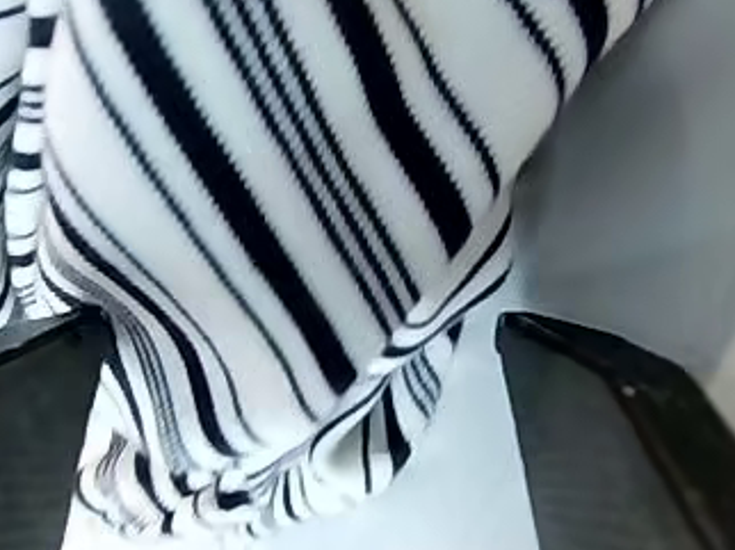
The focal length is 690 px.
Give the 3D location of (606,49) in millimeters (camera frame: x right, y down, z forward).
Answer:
(30, -29, 92)

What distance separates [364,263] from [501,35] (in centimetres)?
3.1

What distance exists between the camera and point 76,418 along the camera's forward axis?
3.19 inches

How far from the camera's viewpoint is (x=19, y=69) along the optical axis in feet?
0.316

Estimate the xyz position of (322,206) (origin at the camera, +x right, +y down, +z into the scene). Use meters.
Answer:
(-0.005, -0.008, 0.082)

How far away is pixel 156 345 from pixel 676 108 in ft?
0.247

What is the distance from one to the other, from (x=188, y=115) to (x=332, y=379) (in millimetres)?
38

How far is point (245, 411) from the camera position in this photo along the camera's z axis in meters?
0.095

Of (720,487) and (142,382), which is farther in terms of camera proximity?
(142,382)

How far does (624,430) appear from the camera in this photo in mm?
68

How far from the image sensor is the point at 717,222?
0.088m

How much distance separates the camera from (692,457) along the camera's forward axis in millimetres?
63

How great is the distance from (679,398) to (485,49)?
4.4cm

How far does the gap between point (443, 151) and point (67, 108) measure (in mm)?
44

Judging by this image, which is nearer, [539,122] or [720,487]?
[720,487]

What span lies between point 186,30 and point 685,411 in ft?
0.212

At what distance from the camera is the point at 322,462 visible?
0.390 ft

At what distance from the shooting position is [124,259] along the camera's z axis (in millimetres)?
85

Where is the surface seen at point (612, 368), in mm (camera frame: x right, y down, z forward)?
(26, 10, 75)

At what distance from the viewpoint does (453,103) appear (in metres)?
0.083
